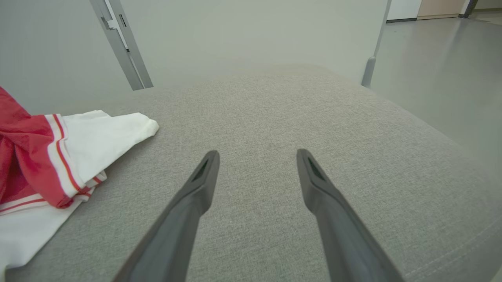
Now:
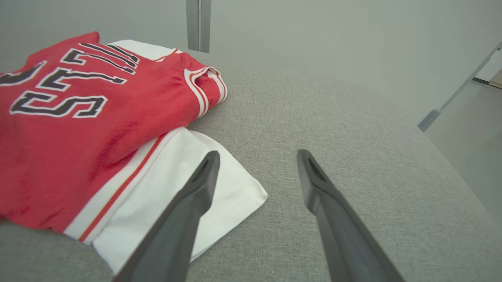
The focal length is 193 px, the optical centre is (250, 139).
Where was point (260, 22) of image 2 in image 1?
[188, 46]
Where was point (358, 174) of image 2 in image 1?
[289, 129]
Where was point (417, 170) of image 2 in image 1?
[340, 107]
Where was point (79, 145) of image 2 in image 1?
[44, 189]
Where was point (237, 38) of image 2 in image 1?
[174, 66]
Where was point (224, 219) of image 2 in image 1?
hidden
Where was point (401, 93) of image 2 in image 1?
[334, 57]
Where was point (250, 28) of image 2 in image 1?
[181, 54]
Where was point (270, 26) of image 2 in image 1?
[198, 46]
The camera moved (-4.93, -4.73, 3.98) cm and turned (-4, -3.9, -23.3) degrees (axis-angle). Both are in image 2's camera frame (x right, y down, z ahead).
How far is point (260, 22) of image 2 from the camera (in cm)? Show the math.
Same point in image 1: (188, 46)
Lens distortion: small
With the camera's turn undone = (188, 46) rotated by (4, 3.9, 23.3) degrees = (245, 15)
Disparity in x = 245 - 260 = -15 px
Pixels from centre = 245 - 250 = -5 px
Depth = (focal length · move right - pixels from centre · move ahead) / disparity = (193 · (-4.93) - (-5) · 3.98) / (-15) = (-951.49 - (-19.9)) / (-15) = -931.59 / (-15) = 62.1 cm
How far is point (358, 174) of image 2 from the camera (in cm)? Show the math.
Same point in image 1: (289, 129)
Lens distortion: small
With the camera's turn undone = (289, 129) rotated by (4, 3.9, 23.3) degrees = (306, 135)
Disparity in x = 306 - 358 = -52 px
Pixels from centre = 306 - 250 = 56 px
Depth = (focal length · move right - pixels from centre · move ahead) / disparity = (193 · (-4.93) - 56 · 3.98) / (-52) = (-951.49 - 222.88) / (-52) = -1174.37 / (-52) = 22.6 cm
